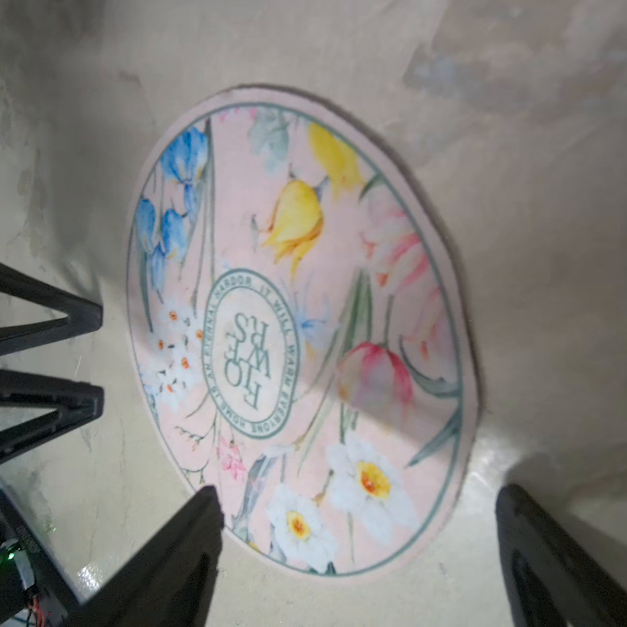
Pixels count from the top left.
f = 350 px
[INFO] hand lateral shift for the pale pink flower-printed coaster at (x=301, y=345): left: 22 mm
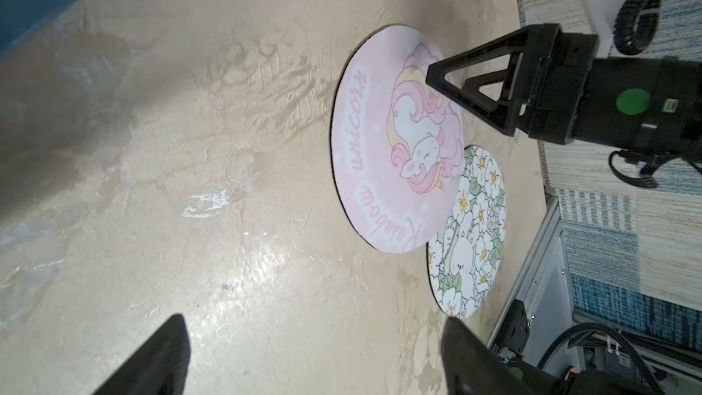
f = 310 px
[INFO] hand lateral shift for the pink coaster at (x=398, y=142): right: 56 mm
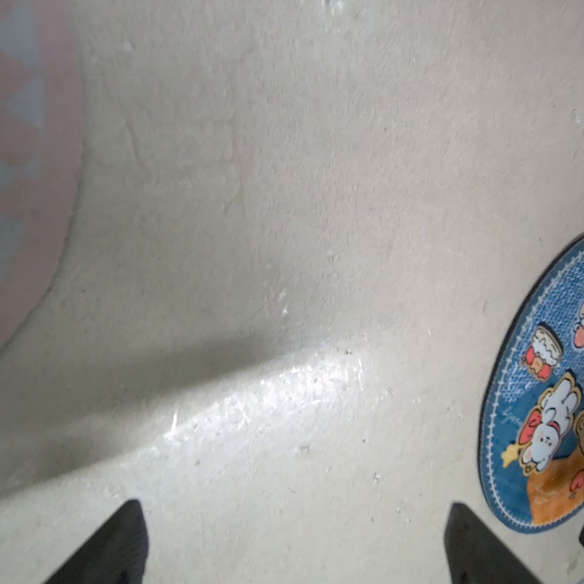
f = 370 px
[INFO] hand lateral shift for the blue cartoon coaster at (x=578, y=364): right: 153 mm
